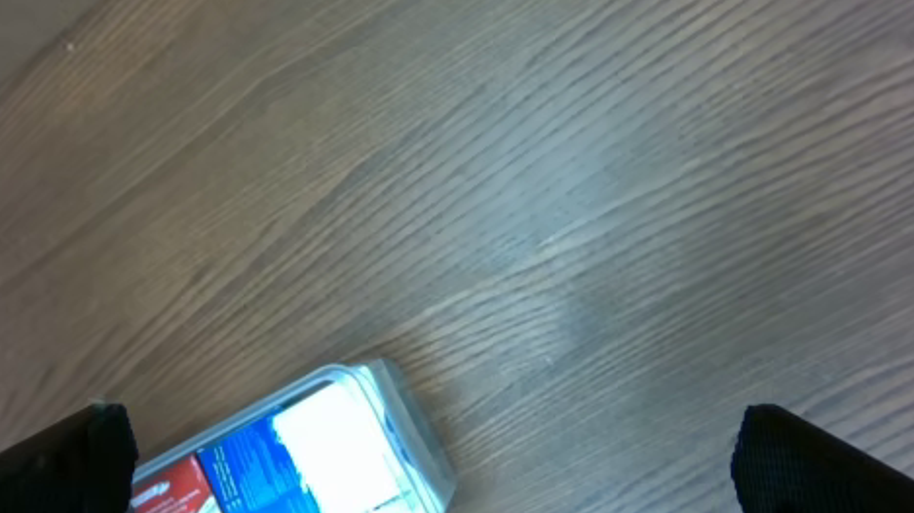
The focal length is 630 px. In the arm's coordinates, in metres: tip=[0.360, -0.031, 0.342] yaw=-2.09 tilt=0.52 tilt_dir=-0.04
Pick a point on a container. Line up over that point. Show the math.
Container: pixel (316, 480)
Spot straight below the gripper: (559, 271)
Gap right in the picture ~ -0.161 m
Gap up in the picture ~ -0.144 m
Picture right, in the arm's axes = (cos(yaw), sin(yaw)) = (cos(-2.09), sin(-2.09)) = (-0.496, -0.868)
Picture up, in the arm's axes = (-sin(yaw), cos(yaw)) = (0.868, -0.496)
Move = gap right * picture right + gap up * picture up = -0.161 * (-0.496, -0.868) + (-0.144) * (0.868, -0.496) = (-0.045, 0.211) m
New position = tip + move = (0.360, -0.031) + (-0.045, 0.211) = (0.315, 0.180) m
Distance to move = sqrt((-0.045)**2 + 0.211**2) = 0.216 m
Lined up to begin with (within 0.02 m)? 0.216 >= 0.02, so no
